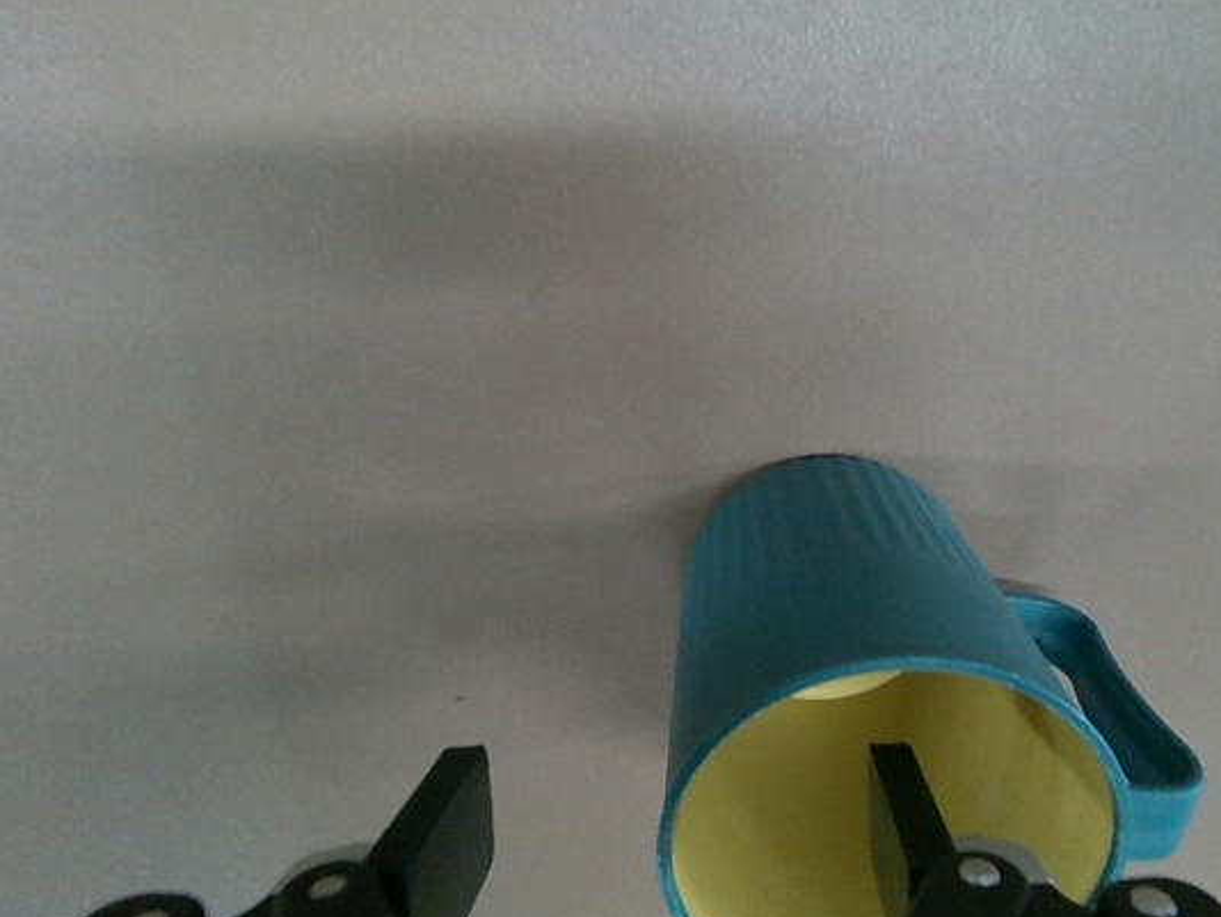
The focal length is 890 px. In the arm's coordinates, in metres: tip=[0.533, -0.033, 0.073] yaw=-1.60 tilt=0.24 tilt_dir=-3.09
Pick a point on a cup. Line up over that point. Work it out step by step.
Cup: at (847, 591)
Where the gripper would land: (679, 778)
Error right in the picture ~ 0.030 m
Error up in the picture ~ 0.035 m
Picture right, in the arm's axes = (cos(yaw), sin(yaw)) = (cos(-1.60), sin(-1.60)) = (-0.029, -1.000)
Picture up, in the arm's axes = (-sin(yaw), cos(yaw)) = (1.000, -0.029)
Move = error right * picture right + error up * picture up = 0.030 * (-0.029, -1.000) + 0.035 * (1.000, -0.029) = (0.034, -0.031) m
New position = tip + move = (0.533, -0.033) + (0.034, -0.031) = (0.567, -0.064) m
Distance to move = sqrt(0.034**2 + (-0.031)**2) = 0.046 m
Lined up before the move (within 0.02 m)? 0.046 >= 0.02, so no
